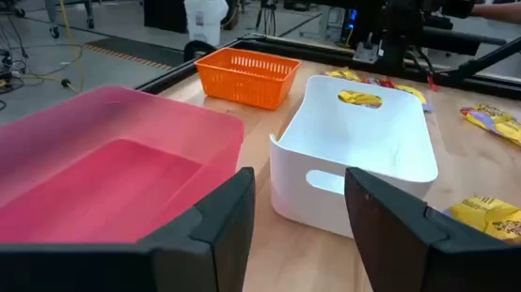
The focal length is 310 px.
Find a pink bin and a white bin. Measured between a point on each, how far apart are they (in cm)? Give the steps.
Pink bin: pixel (89, 172), depth ≈ 32.1 cm
White bin: pixel (340, 134), depth ≈ 42.4 cm
Gap in the image plane ≈ 29.1 cm
Depth gap = 42.4 - 32.1 = 10.3 cm
Total distance = sqrt(gap in the image plane^2 + depth gap^2) = sqrt(29.1^2 + 10.3^2) = 30.9 cm
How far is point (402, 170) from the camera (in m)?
0.349
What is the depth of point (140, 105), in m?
0.351
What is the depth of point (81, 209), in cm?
27.7
